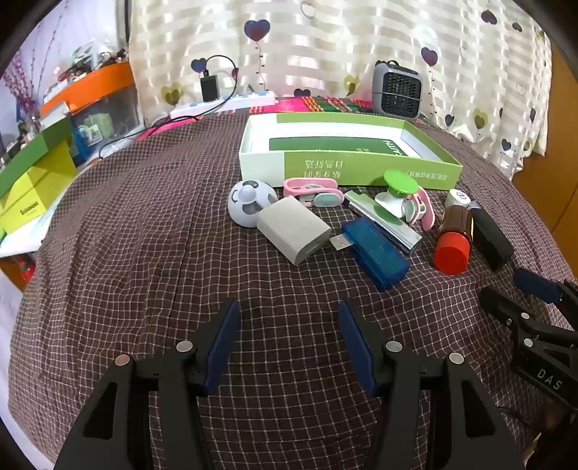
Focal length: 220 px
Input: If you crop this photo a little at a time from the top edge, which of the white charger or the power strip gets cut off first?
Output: the power strip
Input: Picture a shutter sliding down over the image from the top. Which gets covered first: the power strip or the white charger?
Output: the power strip
